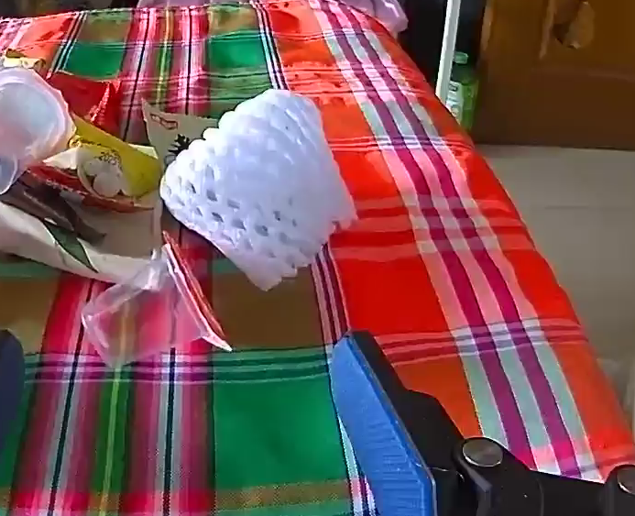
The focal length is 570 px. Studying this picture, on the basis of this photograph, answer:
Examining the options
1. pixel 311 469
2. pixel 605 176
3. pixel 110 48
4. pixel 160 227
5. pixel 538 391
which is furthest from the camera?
pixel 605 176

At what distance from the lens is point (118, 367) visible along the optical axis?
0.196m

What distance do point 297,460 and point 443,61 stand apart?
104.2 centimetres

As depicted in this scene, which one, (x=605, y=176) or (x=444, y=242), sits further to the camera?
(x=605, y=176)

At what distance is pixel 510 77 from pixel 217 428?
4.025 ft

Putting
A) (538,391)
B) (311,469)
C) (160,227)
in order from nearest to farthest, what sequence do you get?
(311,469) < (538,391) < (160,227)

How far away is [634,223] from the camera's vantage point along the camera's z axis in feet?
3.839

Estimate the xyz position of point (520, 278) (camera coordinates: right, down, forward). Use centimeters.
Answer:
(9.5, 1.1, 25.0)

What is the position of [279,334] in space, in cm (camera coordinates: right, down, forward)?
(-1.4, 3.0, 21.7)

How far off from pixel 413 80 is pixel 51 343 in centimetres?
30.2

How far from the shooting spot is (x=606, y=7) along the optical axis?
3.611 feet

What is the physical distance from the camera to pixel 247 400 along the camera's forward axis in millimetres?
193

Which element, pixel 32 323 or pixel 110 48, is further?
pixel 110 48

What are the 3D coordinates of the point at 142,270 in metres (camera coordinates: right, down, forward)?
(-0.067, 0.005, 0.210)

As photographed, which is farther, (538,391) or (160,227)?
(160,227)

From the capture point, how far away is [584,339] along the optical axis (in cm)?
23.1

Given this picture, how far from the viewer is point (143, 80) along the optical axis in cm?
36.5

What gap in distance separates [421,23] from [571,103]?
1.388ft

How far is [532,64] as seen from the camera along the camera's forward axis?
119.0 cm

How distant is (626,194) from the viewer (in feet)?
4.066

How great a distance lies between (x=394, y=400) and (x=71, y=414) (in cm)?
13.1

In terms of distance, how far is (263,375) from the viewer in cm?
20.3

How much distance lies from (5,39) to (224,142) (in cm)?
34.2
